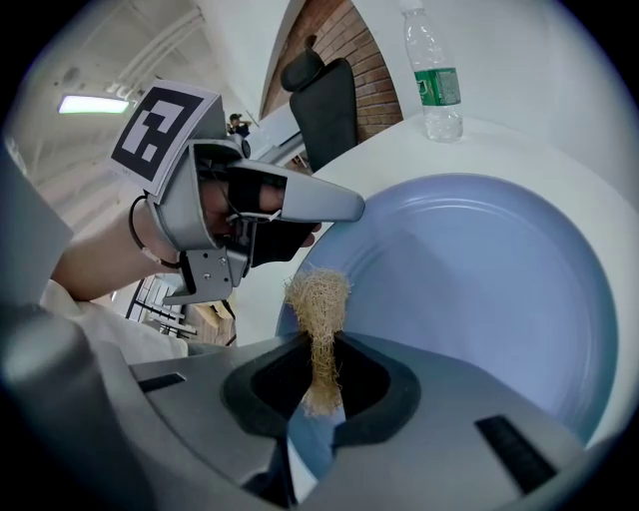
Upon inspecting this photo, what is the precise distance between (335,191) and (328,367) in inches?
4.90

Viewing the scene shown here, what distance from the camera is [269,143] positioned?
4.275ft

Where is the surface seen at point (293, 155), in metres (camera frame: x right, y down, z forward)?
(-0.195, -0.654, 0.862)

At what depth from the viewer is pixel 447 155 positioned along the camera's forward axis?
0.152 m

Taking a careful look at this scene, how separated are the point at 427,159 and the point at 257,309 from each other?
0.312 meters

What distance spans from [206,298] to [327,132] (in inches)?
28.27

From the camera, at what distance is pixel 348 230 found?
0.132 metres

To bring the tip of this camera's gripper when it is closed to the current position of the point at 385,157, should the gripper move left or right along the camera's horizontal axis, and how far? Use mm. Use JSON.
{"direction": "right", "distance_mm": 112}

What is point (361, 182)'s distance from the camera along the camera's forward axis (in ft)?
0.683

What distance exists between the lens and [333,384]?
93 millimetres

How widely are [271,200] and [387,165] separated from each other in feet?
0.668

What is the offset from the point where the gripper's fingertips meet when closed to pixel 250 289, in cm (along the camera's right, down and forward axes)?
(-9.9, -0.4, 9.8)

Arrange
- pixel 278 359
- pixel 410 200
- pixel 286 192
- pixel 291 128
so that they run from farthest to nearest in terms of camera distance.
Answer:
1. pixel 291 128
2. pixel 410 200
3. pixel 286 192
4. pixel 278 359

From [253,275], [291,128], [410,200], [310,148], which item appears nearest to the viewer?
[410,200]

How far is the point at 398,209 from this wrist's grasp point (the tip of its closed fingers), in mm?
125

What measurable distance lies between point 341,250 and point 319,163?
2.546ft

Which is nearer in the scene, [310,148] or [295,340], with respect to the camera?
[295,340]

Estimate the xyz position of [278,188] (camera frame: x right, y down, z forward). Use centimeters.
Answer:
(-2.8, -4.2, 8.6)

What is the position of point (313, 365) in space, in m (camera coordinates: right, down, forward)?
(-0.007, 0.080, 0.095)

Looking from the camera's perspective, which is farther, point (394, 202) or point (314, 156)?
point (314, 156)

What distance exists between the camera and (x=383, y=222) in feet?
0.426

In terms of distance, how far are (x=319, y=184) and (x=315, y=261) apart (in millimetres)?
67

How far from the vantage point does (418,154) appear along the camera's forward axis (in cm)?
18.2

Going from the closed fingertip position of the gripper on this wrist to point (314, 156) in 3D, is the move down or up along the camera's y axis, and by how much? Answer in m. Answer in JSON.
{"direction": "up", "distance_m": 0.593}

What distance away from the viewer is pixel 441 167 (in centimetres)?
14.8

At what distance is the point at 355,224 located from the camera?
13.1 centimetres
